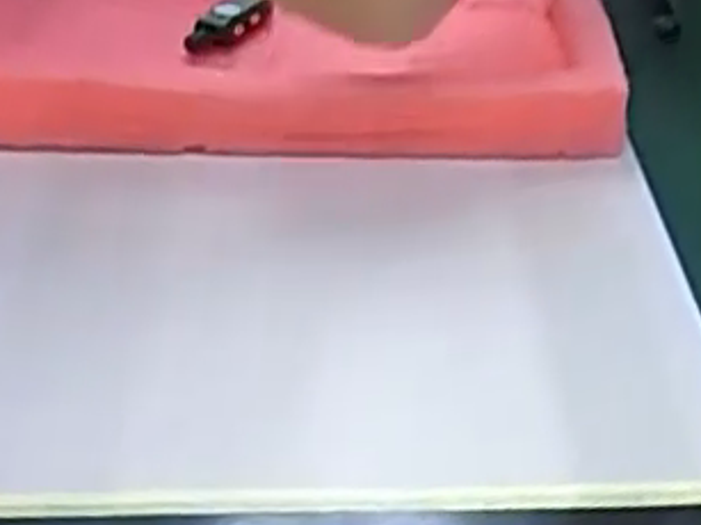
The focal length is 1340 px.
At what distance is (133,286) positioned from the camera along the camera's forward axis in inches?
23.69

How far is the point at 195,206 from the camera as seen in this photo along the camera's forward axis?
571 mm

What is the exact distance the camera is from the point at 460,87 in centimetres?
56.2

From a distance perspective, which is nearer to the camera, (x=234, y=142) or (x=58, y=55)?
(x=234, y=142)

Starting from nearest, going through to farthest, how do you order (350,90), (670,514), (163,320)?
1. (670,514)
2. (350,90)
3. (163,320)

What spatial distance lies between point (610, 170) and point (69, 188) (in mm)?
228

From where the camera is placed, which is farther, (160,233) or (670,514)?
(160,233)

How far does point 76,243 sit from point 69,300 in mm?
33

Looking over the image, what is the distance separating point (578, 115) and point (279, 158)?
128 millimetres

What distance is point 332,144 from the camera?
1.859 ft

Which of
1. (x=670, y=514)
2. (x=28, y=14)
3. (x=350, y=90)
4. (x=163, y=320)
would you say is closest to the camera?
(x=670, y=514)

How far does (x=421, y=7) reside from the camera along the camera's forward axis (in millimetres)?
671

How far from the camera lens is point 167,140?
56.8 cm

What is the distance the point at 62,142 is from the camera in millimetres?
584

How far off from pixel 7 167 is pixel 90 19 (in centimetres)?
10.6

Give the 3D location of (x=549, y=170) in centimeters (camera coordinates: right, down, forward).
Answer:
(8.6, -4.0, 57.6)

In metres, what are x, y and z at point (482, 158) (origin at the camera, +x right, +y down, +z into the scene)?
(0.057, -0.045, 0.574)

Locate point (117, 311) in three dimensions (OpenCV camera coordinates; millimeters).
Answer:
(-103, 22, 610)

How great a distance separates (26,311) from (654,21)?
34.1cm

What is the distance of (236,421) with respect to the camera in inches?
25.51

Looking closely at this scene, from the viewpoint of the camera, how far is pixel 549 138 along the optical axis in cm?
57.6

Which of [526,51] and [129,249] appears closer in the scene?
[129,249]

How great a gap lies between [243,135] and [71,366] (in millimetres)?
145
